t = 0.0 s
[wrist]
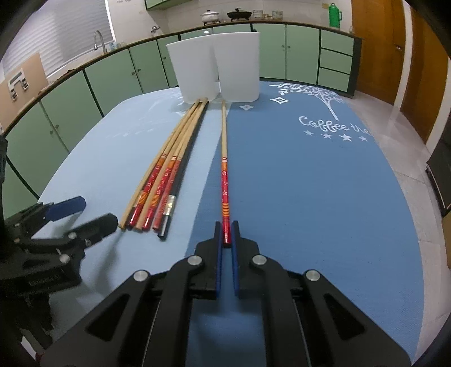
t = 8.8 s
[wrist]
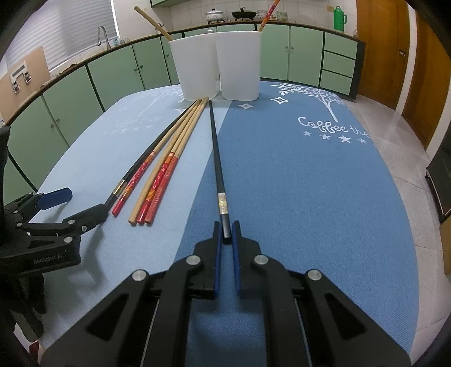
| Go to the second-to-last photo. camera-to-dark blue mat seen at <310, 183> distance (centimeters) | 15 |
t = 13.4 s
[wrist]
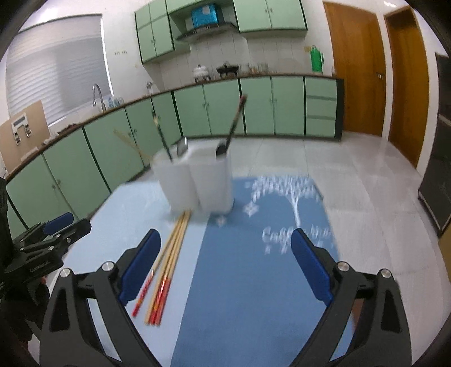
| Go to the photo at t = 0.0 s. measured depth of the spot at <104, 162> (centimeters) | 21 |
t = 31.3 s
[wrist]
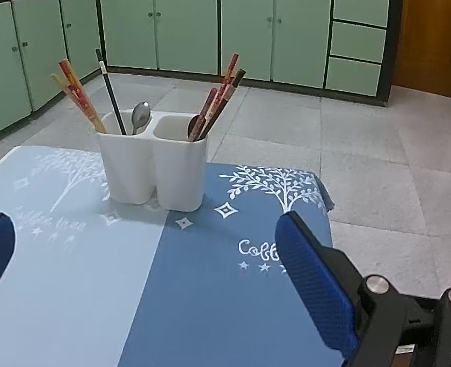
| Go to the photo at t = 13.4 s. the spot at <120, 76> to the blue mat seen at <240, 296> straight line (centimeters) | 262 |
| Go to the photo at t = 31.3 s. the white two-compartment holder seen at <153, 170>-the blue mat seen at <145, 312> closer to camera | blue mat |
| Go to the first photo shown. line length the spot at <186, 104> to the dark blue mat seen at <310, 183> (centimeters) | 25 |
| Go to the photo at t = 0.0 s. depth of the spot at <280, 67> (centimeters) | 152 |
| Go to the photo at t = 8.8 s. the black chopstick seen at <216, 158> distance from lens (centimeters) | 17 |
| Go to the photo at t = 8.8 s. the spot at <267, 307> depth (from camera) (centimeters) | 5 |
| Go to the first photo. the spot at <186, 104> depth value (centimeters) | 29 |
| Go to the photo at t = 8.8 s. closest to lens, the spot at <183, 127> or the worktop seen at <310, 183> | worktop seen at <310, 183> |
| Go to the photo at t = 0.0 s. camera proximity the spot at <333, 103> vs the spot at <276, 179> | spot at <276, 179> |
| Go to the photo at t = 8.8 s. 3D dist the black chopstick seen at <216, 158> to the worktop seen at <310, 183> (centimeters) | 9 |
